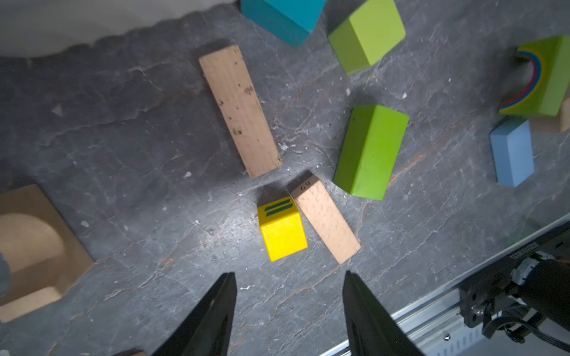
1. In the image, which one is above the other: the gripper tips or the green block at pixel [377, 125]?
The green block at pixel [377, 125] appears above the gripper tips in the image.
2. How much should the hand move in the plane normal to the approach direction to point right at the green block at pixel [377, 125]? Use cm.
It's 6.0 centimeters right and 5.5 centimeters up.
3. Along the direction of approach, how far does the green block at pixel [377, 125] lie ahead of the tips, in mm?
70 millimeters.
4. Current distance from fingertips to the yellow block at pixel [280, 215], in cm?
Around 4.6 centimeters, I'd say.
